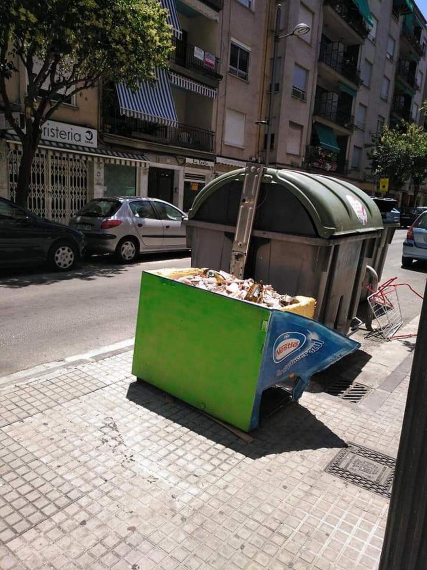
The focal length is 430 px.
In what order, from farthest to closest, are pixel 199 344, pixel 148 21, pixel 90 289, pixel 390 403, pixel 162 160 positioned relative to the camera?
pixel 162 160 → pixel 148 21 → pixel 90 289 → pixel 390 403 → pixel 199 344

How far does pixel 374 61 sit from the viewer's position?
116ft

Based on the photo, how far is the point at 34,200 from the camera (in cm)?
1492

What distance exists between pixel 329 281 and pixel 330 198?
2.83ft

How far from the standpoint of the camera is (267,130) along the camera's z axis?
26078 mm

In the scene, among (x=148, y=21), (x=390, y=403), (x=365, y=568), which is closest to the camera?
(x=365, y=568)

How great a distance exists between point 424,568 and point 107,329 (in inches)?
196

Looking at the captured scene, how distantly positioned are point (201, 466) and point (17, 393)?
73.0 inches

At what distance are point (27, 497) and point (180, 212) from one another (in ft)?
33.6

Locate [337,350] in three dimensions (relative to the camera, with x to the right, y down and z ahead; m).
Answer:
(1.08, 0.57, 3.78)

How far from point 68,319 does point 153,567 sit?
4.51 m

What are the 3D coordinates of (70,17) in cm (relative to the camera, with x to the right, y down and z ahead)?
(-295, -552, 894)

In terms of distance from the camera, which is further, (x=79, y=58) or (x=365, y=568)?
(x=79, y=58)

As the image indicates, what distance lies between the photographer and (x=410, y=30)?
135 feet

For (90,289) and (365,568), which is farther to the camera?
(90,289)

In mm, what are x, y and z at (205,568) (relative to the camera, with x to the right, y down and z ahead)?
(-39, 1422, 2172)

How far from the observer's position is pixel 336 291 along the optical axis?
484 centimetres

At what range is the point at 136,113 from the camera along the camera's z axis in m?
17.0

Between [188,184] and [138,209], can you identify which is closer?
[138,209]

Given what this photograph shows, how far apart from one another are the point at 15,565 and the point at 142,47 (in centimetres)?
1081

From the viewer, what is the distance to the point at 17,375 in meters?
4.24

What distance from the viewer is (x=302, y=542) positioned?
2375mm

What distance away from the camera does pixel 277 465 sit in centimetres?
304
